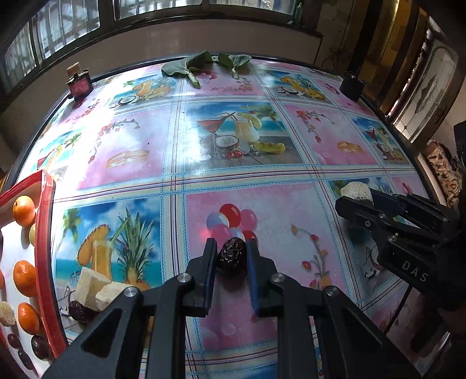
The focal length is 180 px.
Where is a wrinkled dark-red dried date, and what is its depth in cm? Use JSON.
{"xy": [231, 256], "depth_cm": 11.2}
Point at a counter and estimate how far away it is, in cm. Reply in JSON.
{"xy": [262, 175], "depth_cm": 16.8}
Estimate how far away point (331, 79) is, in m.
0.36
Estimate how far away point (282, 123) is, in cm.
21.7
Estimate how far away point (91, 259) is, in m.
0.11
